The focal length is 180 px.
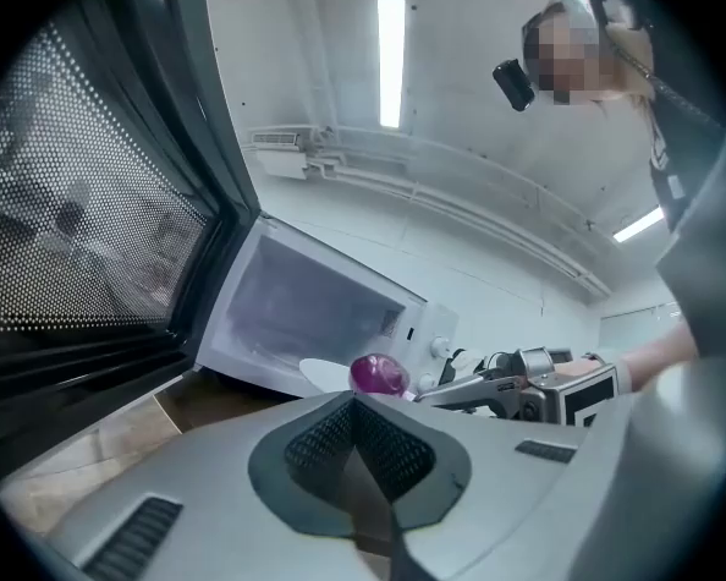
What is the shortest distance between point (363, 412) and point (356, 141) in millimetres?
3200

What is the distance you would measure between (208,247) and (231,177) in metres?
0.077

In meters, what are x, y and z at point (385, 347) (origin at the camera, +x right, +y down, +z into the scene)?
(0.043, 0.109, 0.339)

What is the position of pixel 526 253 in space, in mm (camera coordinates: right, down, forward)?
(2609, -608, 2398)

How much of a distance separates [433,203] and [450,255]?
738mm

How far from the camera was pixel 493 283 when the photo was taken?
229.9cm

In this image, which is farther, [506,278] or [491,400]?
[506,278]

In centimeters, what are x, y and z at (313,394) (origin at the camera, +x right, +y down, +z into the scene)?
(-7.8, 16.4, 26.1)

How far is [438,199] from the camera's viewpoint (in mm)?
2151

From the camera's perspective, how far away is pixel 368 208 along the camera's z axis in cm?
270.8

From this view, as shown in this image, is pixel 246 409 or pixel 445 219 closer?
pixel 246 409

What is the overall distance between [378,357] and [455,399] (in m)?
0.101

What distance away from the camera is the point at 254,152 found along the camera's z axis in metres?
2.414

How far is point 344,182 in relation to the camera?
288.0 centimetres

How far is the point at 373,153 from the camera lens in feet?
7.584

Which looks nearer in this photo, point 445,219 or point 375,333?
point 375,333

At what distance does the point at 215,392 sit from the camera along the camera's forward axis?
0.594 ft

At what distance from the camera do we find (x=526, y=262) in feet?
7.751

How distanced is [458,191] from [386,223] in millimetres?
1185

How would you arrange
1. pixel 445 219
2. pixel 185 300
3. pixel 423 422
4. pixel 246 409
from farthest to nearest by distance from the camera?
1. pixel 445 219
2. pixel 246 409
3. pixel 185 300
4. pixel 423 422

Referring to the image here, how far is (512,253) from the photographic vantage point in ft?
7.891

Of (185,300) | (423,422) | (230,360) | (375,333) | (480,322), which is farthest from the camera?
(480,322)

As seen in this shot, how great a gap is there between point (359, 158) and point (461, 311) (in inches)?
102.75
